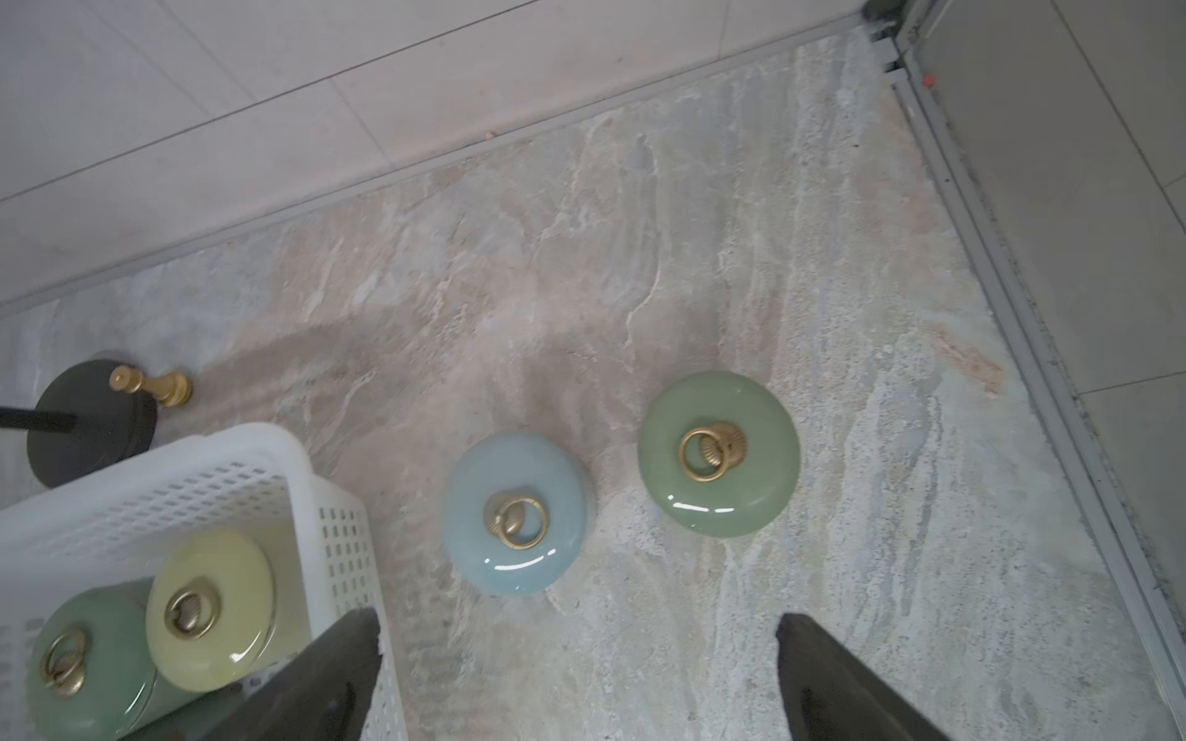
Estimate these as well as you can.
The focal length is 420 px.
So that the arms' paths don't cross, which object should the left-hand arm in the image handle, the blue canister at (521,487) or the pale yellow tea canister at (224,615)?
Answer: The pale yellow tea canister.
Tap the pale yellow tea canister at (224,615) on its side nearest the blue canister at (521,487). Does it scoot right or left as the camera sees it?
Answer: Left.
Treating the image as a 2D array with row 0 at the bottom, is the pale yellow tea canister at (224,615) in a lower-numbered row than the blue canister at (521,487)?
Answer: Yes.
